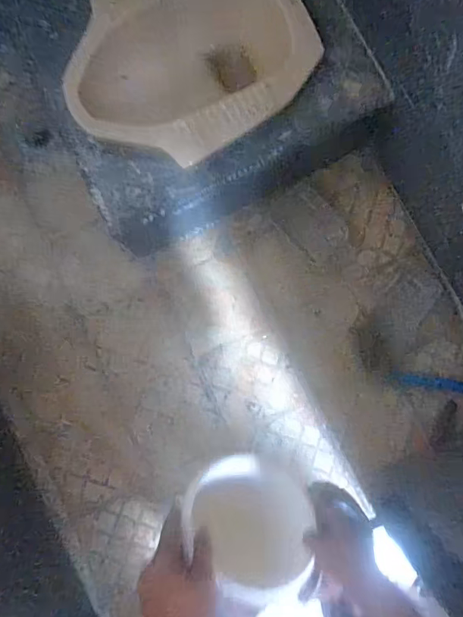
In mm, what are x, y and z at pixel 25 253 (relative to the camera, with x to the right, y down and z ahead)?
(-503, -134, 1121)

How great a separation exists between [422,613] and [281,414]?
0.484 metres

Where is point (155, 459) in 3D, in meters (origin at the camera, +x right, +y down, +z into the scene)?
(-0.174, 0.348, 1.067)

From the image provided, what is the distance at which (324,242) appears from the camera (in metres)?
1.080

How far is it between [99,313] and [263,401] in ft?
1.471

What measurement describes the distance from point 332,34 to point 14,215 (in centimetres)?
84.1

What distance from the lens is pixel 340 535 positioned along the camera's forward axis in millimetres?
1021

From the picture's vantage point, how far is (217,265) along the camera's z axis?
109.7cm

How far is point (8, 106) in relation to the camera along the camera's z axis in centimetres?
109.9

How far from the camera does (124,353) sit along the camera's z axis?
1.092 metres

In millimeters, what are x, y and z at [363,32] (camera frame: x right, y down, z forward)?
(261, -544, 873)

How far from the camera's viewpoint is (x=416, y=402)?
1.051 m

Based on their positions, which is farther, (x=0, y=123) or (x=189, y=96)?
(x=0, y=123)

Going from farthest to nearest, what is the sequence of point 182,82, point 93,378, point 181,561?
point 93,378 > point 182,82 > point 181,561

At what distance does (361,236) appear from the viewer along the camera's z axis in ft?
3.532

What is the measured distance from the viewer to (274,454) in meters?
1.056

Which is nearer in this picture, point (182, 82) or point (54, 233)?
point (182, 82)

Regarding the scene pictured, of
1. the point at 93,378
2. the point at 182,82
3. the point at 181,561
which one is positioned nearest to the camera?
the point at 181,561

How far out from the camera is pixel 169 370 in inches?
42.61

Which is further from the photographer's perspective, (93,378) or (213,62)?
(93,378)

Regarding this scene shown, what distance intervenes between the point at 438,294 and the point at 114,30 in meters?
0.894

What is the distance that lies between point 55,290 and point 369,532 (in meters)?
0.914

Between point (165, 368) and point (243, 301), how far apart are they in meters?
0.242
